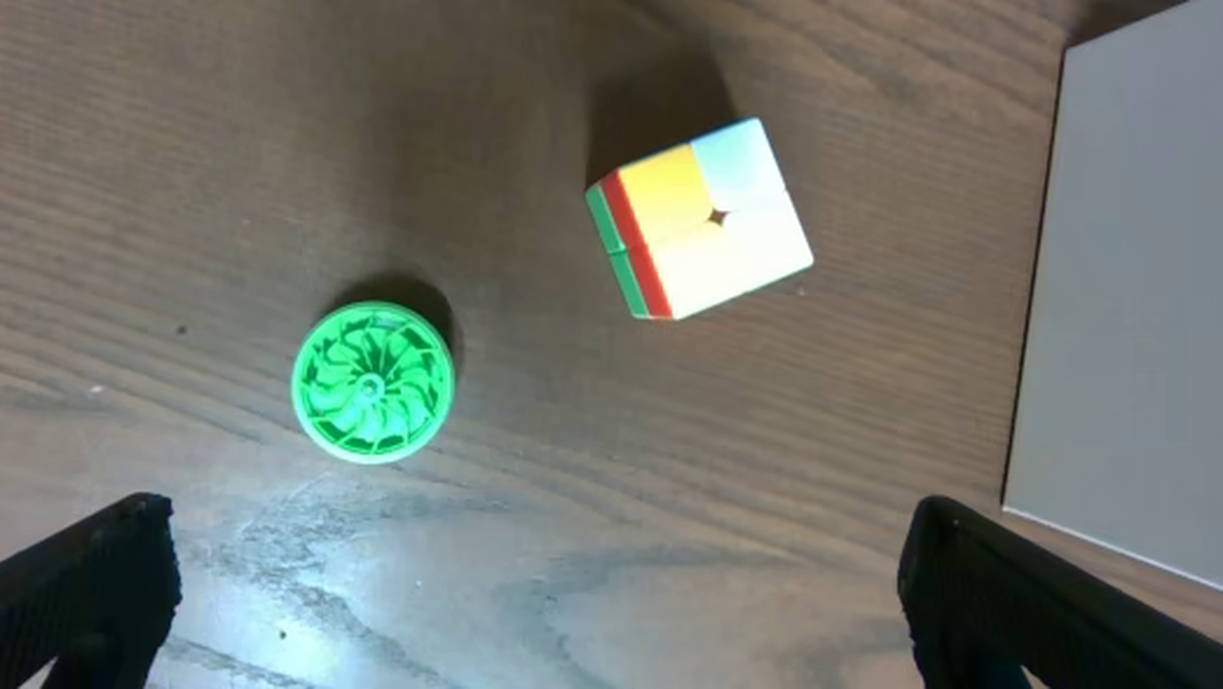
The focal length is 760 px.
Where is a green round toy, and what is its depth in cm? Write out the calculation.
Pixel: (373, 369)
Endpoints: (291, 383), (453, 383)
Span in pixels = 453 - 291 = 162 px
True span ≈ 5.1 cm
Distance = focal length * true span / span in pixels = 760 * 5.1 / 162 = 23.9 cm
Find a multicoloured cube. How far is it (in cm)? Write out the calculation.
Pixel: (692, 209)
Endpoints: (669, 151), (728, 299)
Span in pixels = sqrt((728 - 669)^2 + (299 - 151)^2) = 159 px
True span ≈ 4.8 cm
Distance = focal length * true span / span in pixels = 760 * 4.8 / 159 = 22.9 cm
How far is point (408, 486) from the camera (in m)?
0.267
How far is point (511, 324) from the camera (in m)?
0.274
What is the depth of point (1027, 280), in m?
0.300
